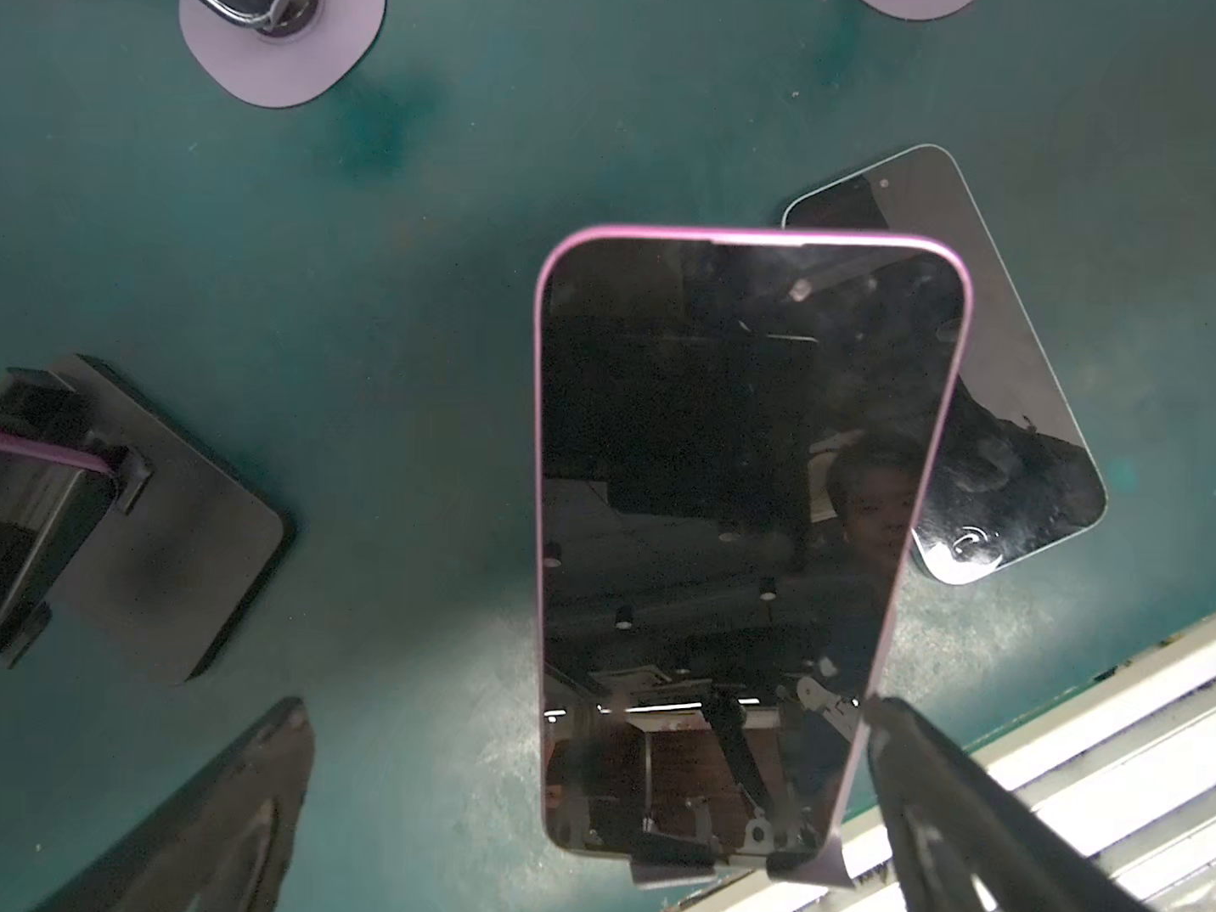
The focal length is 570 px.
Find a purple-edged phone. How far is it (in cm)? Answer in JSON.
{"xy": [716, 496], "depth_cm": 10.5}
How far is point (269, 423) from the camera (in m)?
0.225
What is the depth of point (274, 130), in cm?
23.7
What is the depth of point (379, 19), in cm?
24.0
